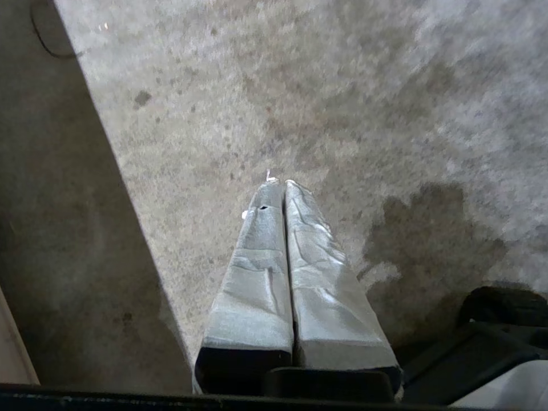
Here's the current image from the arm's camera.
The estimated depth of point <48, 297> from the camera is 54.2 centimetres.
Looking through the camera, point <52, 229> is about 53.4 centimetres away.
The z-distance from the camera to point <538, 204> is 56.8 centimetres.
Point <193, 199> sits 54.3 centimetres from the camera.
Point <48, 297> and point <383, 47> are 62.0 centimetres apart.
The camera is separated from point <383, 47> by 54.0 centimetres.
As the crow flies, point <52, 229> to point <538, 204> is 71.9 centimetres.
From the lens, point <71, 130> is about 52.6 centimetres away.
